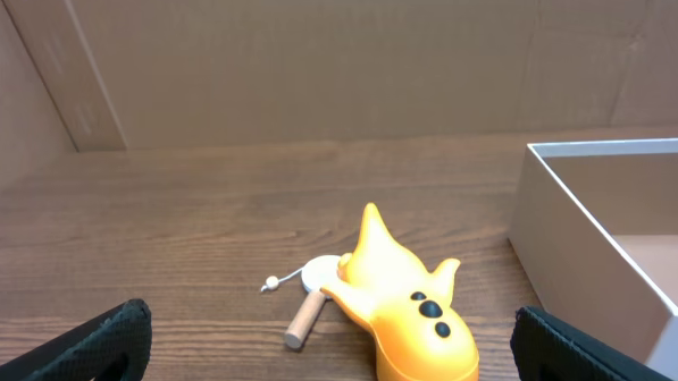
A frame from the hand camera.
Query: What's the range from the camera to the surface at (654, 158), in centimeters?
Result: 32.1 centimeters
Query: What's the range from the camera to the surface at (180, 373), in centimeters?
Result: 26.9 centimeters
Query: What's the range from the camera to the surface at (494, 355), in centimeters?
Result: 26.5 centimeters
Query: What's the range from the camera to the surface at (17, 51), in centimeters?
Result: 57.4 centimeters
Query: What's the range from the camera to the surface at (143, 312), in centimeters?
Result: 9.2 centimeters
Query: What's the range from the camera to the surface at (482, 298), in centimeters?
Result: 31.0 centimeters
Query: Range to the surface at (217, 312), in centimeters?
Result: 31.8 centimeters
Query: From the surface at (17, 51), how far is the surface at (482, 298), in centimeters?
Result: 75.2 centimeters
